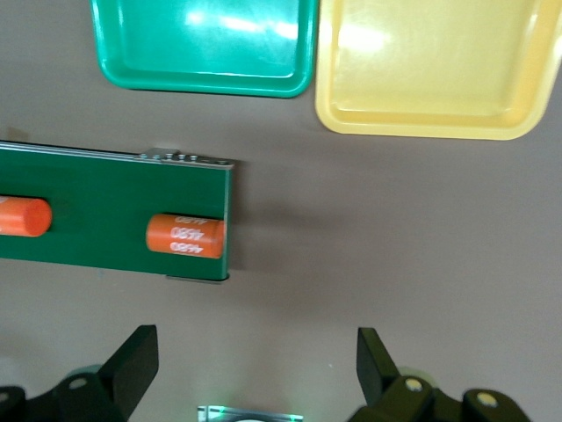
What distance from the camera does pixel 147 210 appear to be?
0.416 m

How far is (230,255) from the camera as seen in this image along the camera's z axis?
1.672 ft

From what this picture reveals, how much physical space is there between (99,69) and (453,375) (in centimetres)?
70.7

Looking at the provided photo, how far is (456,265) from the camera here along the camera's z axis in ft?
1.622

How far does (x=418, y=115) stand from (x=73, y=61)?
0.436 m

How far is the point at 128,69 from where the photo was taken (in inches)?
16.37

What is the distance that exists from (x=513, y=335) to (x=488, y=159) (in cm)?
29.8

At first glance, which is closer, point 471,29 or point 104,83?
point 471,29

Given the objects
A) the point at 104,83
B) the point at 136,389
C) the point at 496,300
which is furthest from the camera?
the point at 496,300

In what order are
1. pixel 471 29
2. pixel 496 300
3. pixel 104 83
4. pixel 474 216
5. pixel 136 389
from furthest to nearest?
pixel 496 300 > pixel 474 216 > pixel 104 83 > pixel 471 29 > pixel 136 389

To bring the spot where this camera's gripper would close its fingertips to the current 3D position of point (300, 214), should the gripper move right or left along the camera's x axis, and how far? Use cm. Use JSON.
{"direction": "right", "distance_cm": 3.5}

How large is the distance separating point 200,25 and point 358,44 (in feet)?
0.616

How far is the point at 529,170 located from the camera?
0.439 metres

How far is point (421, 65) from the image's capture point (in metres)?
0.402

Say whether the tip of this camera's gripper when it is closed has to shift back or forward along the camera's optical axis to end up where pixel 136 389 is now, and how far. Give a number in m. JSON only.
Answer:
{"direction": "back", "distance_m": 0.036}

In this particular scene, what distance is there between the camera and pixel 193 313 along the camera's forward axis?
0.553 meters

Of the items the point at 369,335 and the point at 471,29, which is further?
the point at 471,29

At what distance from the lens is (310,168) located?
45.4cm

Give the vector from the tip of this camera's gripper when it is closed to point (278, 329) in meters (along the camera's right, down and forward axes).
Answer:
(0.004, 0.131, 0.391)

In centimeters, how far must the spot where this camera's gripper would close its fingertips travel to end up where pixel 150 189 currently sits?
29.6

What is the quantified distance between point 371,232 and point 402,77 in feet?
0.676

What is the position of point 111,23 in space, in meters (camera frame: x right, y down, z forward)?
(-0.202, -0.222, 0.395)

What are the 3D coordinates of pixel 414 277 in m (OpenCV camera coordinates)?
(0.197, 0.097, 0.506)

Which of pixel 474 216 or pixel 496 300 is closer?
pixel 474 216

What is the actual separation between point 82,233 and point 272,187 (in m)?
0.251

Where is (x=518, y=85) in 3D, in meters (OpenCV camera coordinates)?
(0.280, -0.151, 0.400)

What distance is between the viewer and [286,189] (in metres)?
0.467
